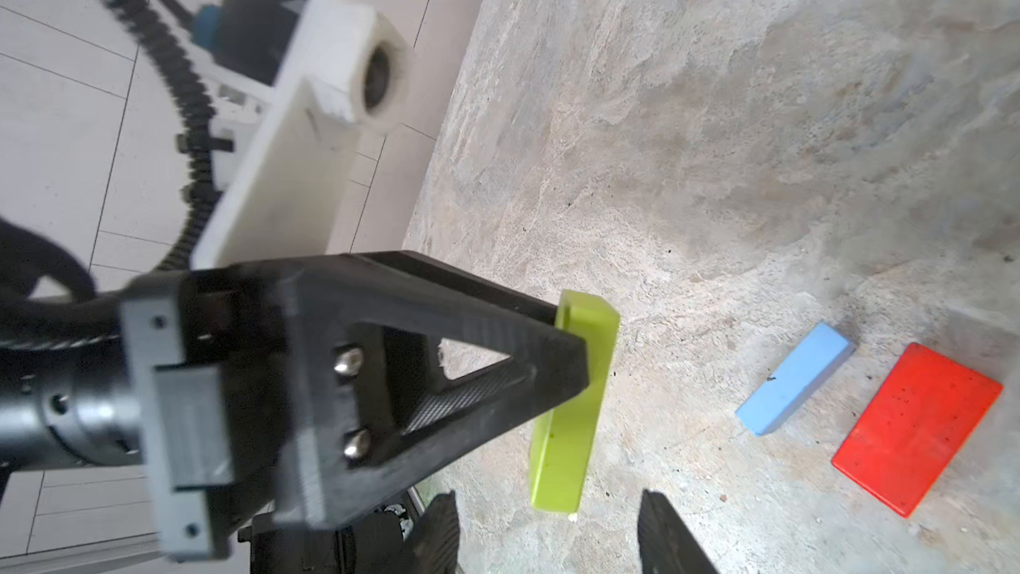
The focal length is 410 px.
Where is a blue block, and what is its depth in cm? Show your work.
Location: (822, 351)
Endpoints: (749, 428), (839, 333)
Size in pixels = √((839 - 749)² + (428 - 333)²) = 131 px
True size ≈ 5.9 cm
Depth = focal length · true size / size in pixels = 410 · 5.9 / 131 = 18.5 cm
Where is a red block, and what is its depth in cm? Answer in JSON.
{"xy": [932, 400], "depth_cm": 16.1}
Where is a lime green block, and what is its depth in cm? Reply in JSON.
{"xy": [566, 428], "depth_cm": 12.6}
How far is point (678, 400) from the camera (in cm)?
26.4
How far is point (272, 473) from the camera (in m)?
0.106
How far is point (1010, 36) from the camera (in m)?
0.185
